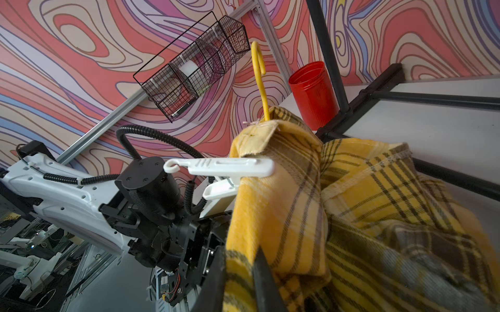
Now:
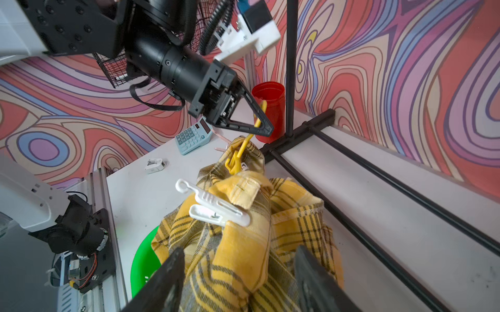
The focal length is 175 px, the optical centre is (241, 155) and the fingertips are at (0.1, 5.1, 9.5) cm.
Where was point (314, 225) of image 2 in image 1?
[401, 176]
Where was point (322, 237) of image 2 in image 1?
[424, 191]
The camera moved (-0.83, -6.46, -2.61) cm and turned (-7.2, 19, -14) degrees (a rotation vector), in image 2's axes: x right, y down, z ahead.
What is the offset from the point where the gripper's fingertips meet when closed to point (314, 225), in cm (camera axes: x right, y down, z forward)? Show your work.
Match in image 1: (401, 176)
Lens distortion: small, but non-square pixels can throw off triangulation
Depth by eye ≈ 24.2 cm
Right of the camera ≈ 10.1 cm
Down from the camera ≈ 8.9 cm
From the fingertips = (right, down, depth) - fingertips = (10.1, 8.9, 24.2) - (0.1, 5.1, 9.5) = (10.0, 3.8, 14.7) cm
Between the fingers? no
